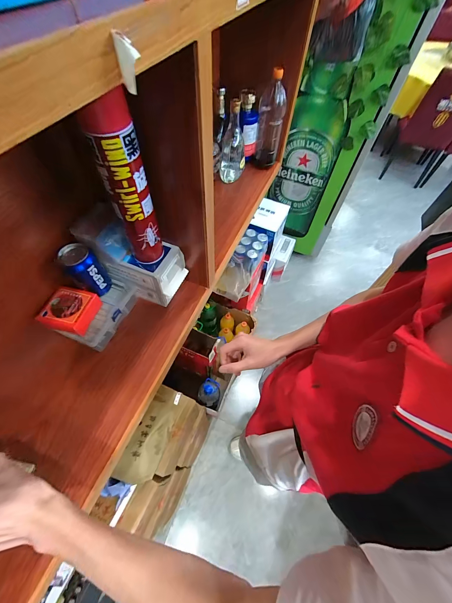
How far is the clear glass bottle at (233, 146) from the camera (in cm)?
81.3
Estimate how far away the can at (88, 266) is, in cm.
50.9
